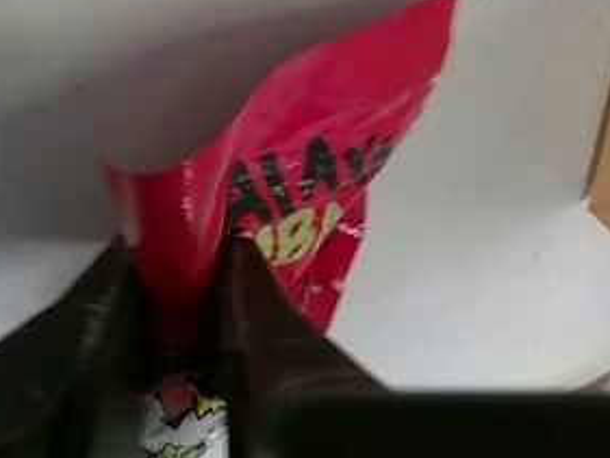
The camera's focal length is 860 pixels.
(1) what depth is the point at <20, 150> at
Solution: The range from the camera to the point at <20, 150> is 12.9 centimeters.
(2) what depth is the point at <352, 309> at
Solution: The range from the camera to the point at <352, 309> is 22.3 centimeters.
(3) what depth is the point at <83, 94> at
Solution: The range from the camera to the point at <83, 94> is 12.8 centimeters.
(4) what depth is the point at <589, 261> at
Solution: The range from the camera to the point at <589, 261> is 28.6 centimeters.
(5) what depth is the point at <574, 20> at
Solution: The range from the camera to the point at <574, 20> is 18.5 centimeters.
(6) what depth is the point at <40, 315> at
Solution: The range from the camera to the point at <40, 315> is 10.1 centimeters.
